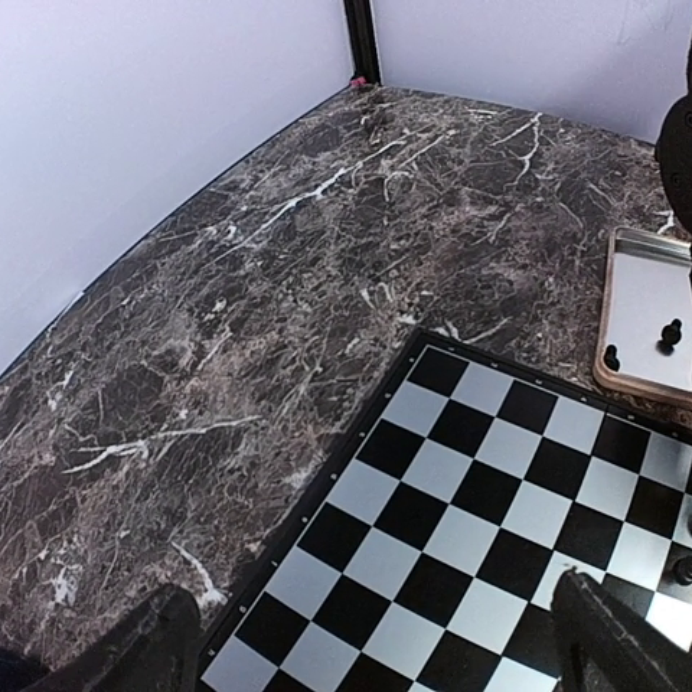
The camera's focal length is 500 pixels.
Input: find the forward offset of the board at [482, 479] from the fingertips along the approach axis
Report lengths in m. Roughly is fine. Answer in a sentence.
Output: The approach-axis offset between the TCP and the board at [482, 479] is 0.16m.
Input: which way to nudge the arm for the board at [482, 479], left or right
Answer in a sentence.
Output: From the hand's current position, the board at [482, 479] is to the right.
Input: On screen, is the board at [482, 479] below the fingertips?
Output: No.
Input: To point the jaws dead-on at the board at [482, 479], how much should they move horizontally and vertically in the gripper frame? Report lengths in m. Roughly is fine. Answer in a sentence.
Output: The in-plane displacement from the gripper axis to the board at [482, 479] amounts to 0.06m to the right and 0.09m down.
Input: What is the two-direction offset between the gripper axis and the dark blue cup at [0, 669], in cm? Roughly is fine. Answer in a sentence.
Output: In the end effector's frame, pointing the fingers straight at the dark blue cup at [0, 669] calls for a shift of 22cm to the left and 16cm down.
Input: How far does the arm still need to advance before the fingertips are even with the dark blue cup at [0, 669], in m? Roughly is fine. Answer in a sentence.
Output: The approach depth from the fingertips to the dark blue cup at [0, 669] is about 0.03m.
